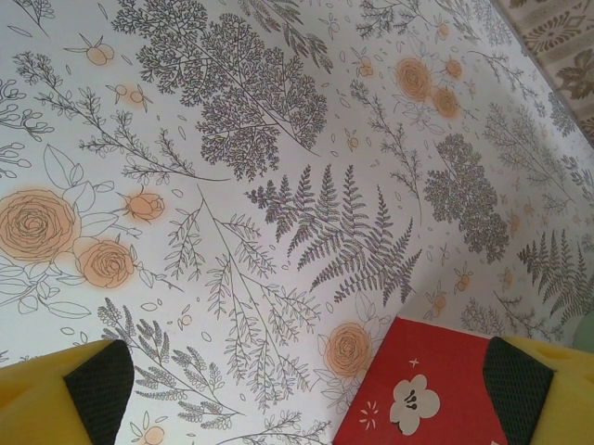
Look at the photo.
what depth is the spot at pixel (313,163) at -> The depth is 27.0 cm.
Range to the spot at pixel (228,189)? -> 24.1 cm or so.
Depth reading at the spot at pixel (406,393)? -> Its depth is about 23.1 cm.
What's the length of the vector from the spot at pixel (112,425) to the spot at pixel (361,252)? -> Straight line: 21.8 cm.
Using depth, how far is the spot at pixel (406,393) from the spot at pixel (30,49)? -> Just about 30.1 cm.
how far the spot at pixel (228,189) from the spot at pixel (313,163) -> It's about 6.8 cm.
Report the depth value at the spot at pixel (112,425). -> About 8.7 cm.
